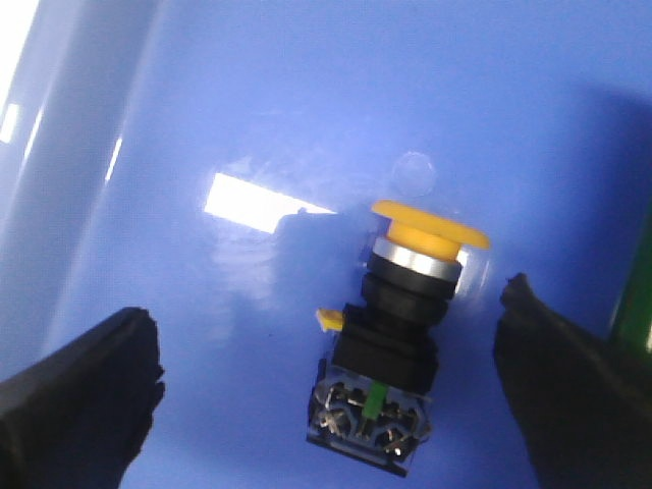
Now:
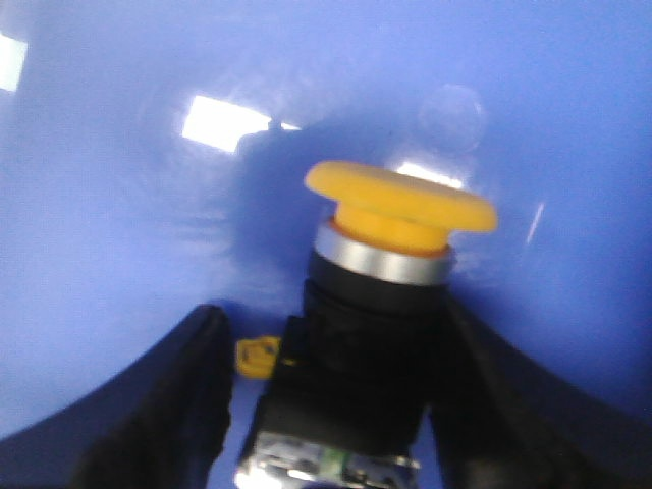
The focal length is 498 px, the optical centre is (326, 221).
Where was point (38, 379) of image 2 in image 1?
hidden
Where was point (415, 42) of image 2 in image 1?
[388, 126]
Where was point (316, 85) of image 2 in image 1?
[325, 153]
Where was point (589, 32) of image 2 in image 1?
[499, 118]
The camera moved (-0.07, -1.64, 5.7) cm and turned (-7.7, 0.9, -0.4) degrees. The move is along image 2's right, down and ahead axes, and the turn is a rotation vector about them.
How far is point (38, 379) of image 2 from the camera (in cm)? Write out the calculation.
Match in image 1: hidden, so can't triangulate
Depth by eye: about 12.2 cm
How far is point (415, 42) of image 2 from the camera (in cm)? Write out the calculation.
Match in image 1: (388, 126)
Lens distortion: small
With the camera's turn undone = (388, 126) rotated by (7.7, -0.9, 0.4) degrees = (383, 55)
Disparity in x = 383 - 415 = -32 px
Pixels from centre = 383 - 326 = 57 px
Depth = (focal length * move right - pixels from centre * move ahead) / disparity = (498 * (-0.07) - 57 * 5.7) / (-32) = (-34.86 - 324.9) / (-32) = -359.76 / (-32) = 11.2 cm
